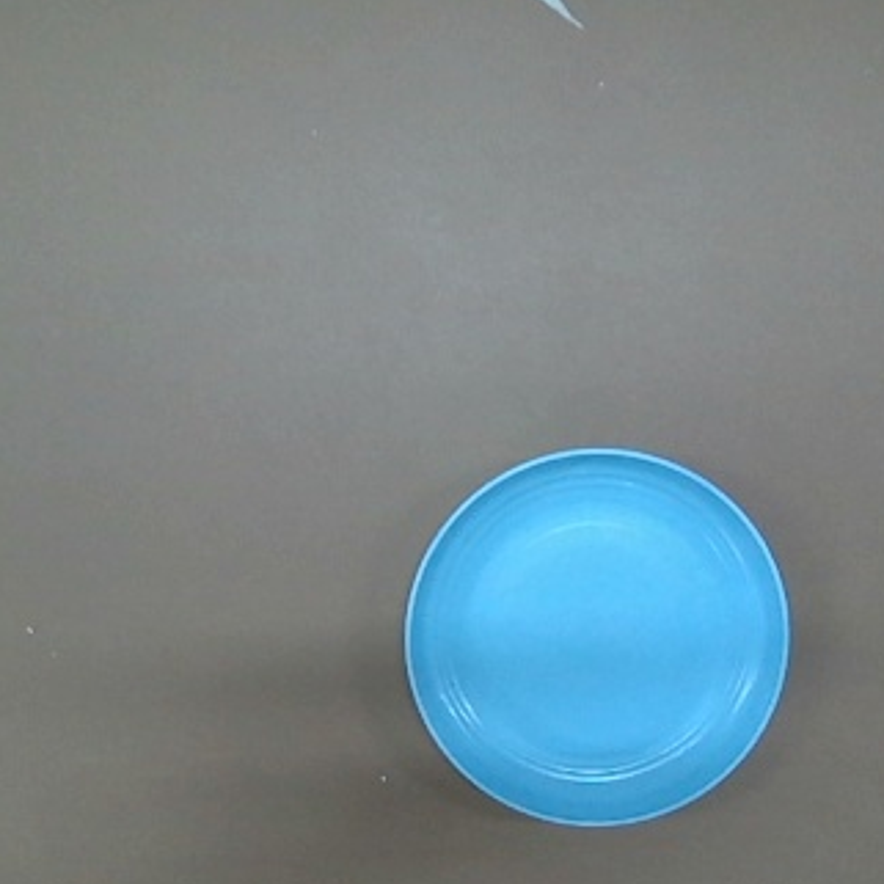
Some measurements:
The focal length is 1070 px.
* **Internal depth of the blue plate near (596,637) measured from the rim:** 0.018 m
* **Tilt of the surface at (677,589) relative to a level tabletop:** 3°
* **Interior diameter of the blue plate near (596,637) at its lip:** 0.185 m
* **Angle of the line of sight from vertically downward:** 3°
